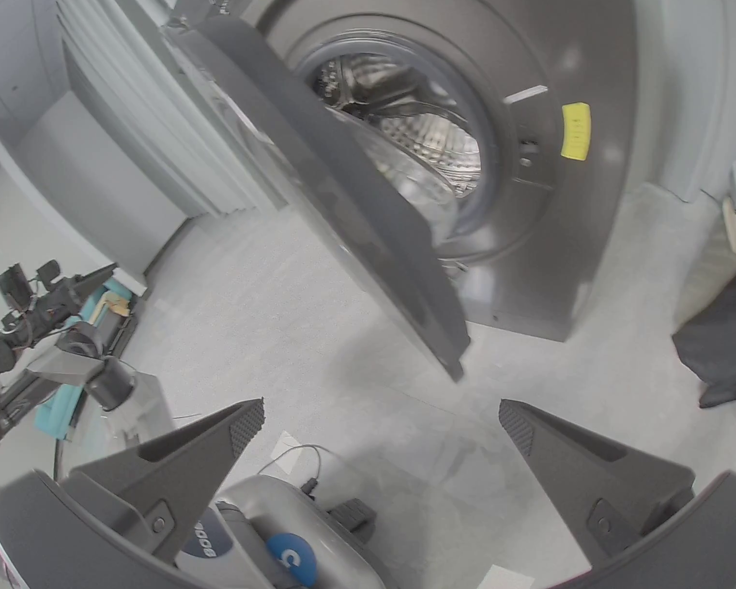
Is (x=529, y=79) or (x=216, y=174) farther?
(x=216, y=174)

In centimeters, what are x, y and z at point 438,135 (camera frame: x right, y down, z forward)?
(16.3, -36.4, 50.4)

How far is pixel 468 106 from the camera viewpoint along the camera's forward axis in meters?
0.190

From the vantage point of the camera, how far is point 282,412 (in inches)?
28.51

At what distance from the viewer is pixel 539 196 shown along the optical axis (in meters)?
0.229

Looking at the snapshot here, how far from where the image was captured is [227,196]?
1718 millimetres

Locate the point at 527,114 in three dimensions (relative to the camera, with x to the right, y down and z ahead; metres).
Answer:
(0.141, -0.157, 0.166)

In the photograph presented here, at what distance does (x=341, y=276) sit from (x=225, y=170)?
113.9 cm

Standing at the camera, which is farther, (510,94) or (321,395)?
(321,395)

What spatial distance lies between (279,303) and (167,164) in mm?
1840

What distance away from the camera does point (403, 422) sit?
0.557 meters

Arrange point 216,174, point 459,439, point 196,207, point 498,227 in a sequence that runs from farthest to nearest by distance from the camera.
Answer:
1. point 196,207
2. point 216,174
3. point 459,439
4. point 498,227

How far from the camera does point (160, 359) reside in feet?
4.319

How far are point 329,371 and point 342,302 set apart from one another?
0.243 metres

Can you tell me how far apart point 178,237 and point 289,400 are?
2.938 m

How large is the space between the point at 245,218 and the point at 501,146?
210.7 centimetres

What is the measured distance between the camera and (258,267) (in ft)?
4.286

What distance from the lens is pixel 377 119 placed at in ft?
1.795

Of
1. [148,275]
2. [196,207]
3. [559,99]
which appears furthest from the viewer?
[148,275]

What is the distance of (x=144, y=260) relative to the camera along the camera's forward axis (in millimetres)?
2414

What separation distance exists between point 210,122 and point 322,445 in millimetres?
1481

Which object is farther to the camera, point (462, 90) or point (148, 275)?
point (148, 275)

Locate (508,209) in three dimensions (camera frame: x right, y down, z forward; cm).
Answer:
(16.9, -10.0, 26.8)
